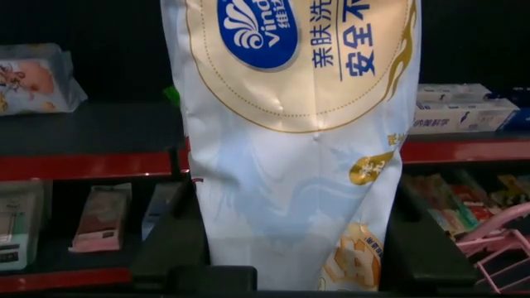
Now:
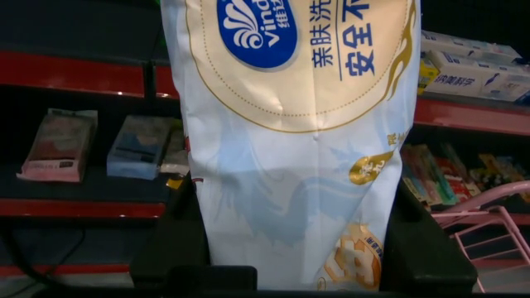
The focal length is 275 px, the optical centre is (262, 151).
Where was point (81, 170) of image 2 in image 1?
[120, 238]
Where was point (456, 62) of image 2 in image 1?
[427, 108]
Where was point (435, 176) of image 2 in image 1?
[453, 204]
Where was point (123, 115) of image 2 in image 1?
[153, 185]
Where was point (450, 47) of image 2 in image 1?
[422, 95]
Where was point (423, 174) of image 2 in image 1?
[440, 203]
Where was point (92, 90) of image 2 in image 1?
[130, 175]
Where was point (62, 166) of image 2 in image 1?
[105, 237]
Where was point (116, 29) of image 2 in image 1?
[145, 123]
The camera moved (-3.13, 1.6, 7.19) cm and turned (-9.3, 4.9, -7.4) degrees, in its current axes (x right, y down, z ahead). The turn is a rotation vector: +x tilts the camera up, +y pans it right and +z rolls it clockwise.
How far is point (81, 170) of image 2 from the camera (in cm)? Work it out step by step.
In image 1: (120, 238)
Lens distortion: small
Without the rotation = (120, 238) rotated by (9.3, -4.9, 7.4) degrees = (87, 174)
Parallax in x = 87 - 81 = 6 px, too small to triangulate
Depth: about 64.5 cm
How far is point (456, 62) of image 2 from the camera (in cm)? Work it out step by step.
In image 1: (427, 108)
Lens distortion: small
Without the rotation = (427, 108) rotated by (9.3, -4.9, 7.4) degrees = (408, 84)
Parallax in x = 408 - 456 = -48 px
Pixels from centre = 408 - 262 = 146 px
Depth = (focal length * move right - pixels from centre * move ahead) / parallax = (275 * (-3.13) - 146 * 7.19) / (-48) = (-860.75 - 1049.74) / (-48) = -1910.49 / (-48) = 39.8 cm
